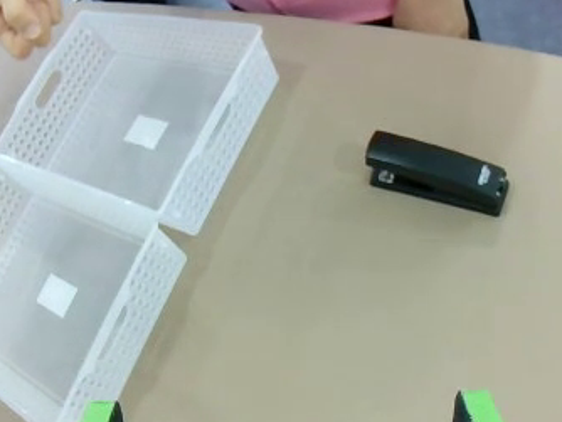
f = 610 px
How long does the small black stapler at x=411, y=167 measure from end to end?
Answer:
11.8 centimetres.
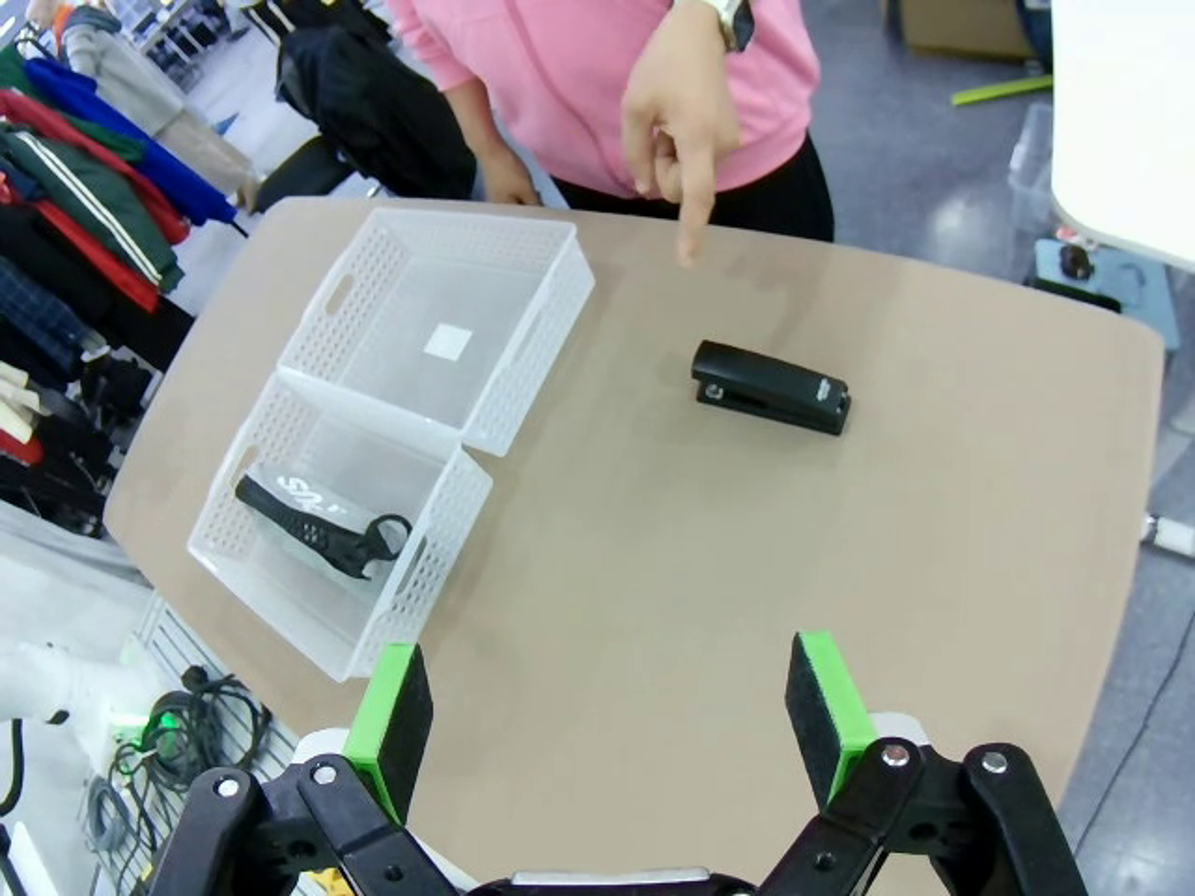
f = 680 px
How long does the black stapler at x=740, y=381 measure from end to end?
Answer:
11.6 centimetres.
